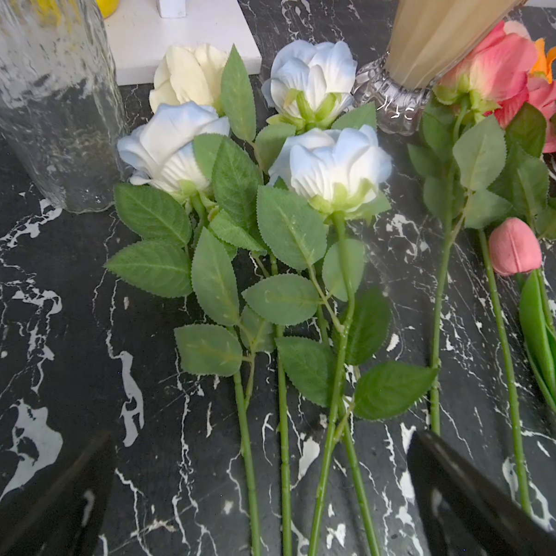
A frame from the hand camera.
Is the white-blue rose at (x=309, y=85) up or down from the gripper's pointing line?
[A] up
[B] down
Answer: A
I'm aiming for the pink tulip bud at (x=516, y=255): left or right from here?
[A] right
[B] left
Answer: A
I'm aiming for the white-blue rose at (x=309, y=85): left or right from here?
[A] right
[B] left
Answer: A
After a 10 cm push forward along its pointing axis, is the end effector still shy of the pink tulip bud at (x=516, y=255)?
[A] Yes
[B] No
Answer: A
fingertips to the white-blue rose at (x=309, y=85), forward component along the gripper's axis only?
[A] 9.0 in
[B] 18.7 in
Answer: A
